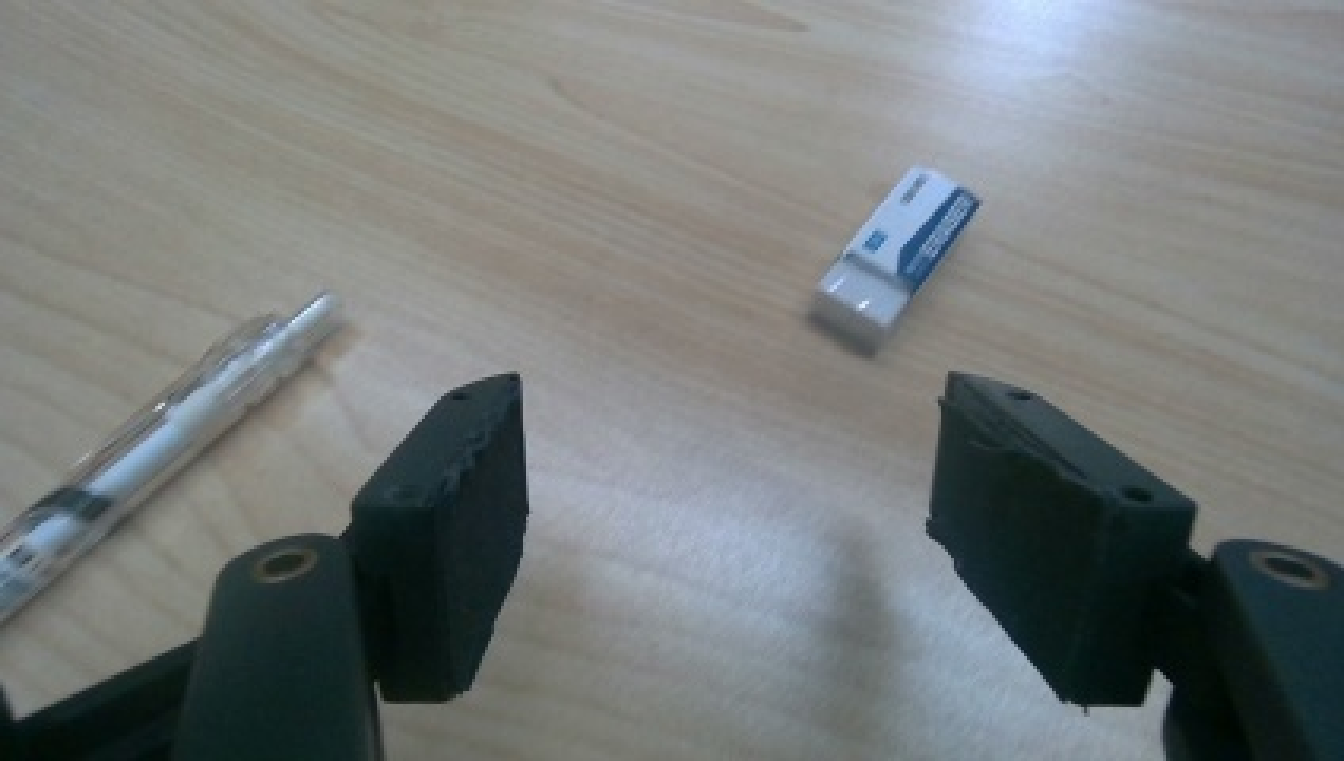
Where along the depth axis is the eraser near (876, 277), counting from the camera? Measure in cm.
It's about 14.2 cm away.

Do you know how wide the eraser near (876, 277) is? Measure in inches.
Looks like 0.7 in.

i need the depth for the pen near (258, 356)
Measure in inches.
It's 5.4 in away.

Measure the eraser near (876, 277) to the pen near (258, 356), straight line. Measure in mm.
roughly 126 mm

